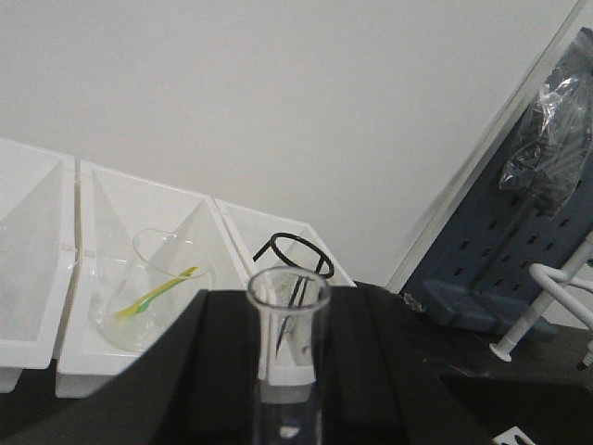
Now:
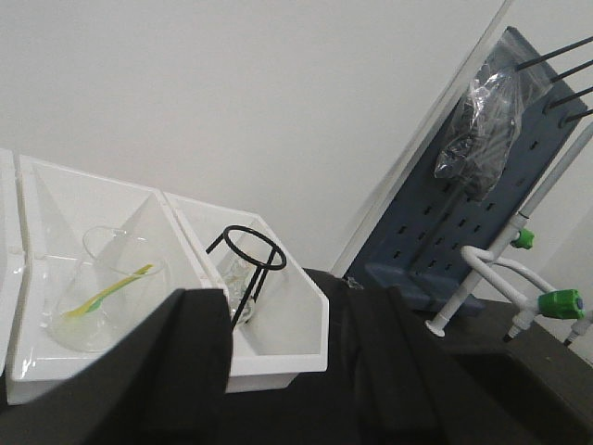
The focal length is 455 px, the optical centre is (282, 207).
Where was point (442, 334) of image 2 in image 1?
[508, 359]
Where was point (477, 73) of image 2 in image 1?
[547, 78]
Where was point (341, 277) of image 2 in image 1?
[397, 293]
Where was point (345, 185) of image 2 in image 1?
[401, 196]
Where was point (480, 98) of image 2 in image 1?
[551, 104]
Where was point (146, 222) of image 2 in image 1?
[197, 226]
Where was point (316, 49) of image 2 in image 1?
[371, 55]
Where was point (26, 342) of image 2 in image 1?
[72, 337]
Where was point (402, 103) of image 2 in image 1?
[464, 110]
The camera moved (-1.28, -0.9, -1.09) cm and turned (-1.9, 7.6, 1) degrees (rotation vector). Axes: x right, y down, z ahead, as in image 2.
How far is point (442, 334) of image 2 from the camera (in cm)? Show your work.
In image 1: (508, 359)
Lens distortion: small
With the camera's turn undone = (508, 359) rotated by (1.9, -7.6, -1) degrees = (437, 332)
Shift in x = 437 − 442 = -5 px, too small to triangulate
Estimated depth ≈ 92.4 cm
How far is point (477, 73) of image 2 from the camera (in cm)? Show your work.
In image 1: (547, 78)
Lens distortion: small
With the camera's turn undone = (547, 78) rotated by (1.9, -7.6, -1) degrees = (471, 67)
Shift in x = 471 − 477 = -6 px, too small to triangulate
Estimated depth ≈ 78.1 cm
